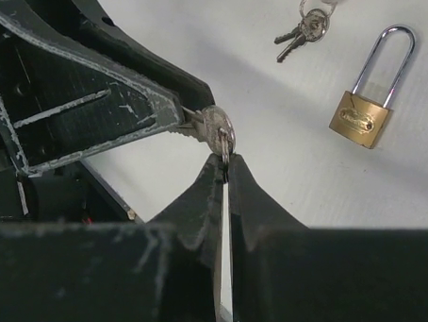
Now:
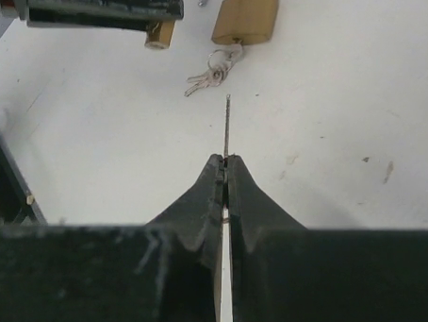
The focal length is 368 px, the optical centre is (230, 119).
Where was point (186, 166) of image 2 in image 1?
[308, 152]
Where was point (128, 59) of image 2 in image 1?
[188, 33]
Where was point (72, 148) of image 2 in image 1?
[156, 152]
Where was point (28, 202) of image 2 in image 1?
[130, 217]
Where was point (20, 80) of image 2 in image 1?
hidden
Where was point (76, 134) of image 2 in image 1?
[156, 135]
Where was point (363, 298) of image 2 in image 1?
on the gripper
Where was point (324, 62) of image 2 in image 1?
out of view
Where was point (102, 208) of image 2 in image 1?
hidden
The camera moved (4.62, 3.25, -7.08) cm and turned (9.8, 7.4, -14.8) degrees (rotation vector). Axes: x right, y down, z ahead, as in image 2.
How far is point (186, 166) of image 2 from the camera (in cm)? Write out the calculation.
Same point in image 1: (308, 152)
Lens distortion: small
Without the rotation = (308, 152) rotated by (-9.8, -7.4, 14.8) degrees = (242, 229)
Disparity in y = 229 − 166 = 63 px
Pixels from centre = 229 − 119 = 110 px
Depth = (focal length × move down − pixels from centre × move ahead) / disparity = (368 × 3.25 − 110 × (-7.08)) / 63 = (1196 − (-778.8)) / 63 = 1974.8 / 63 = 31.3 cm
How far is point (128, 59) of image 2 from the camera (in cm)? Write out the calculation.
Same point in image 1: (188, 33)
Lens distortion: small
Without the rotation = (188, 33) rotated by (-9.8, -7.4, 14.8) degrees = (157, 82)
Disparity in x = 157 − 128 = 29 px
Pixels from centre = 157 − 230 = -73 px
Depth = (focal length × move right − pixels from centre × move ahead) / disparity = (368 × 4.62 − (-73) × (-7.08)) / 29 = (1700.16 − 516.84) / 29 = 1183.32 / 29 = 40.8 cm
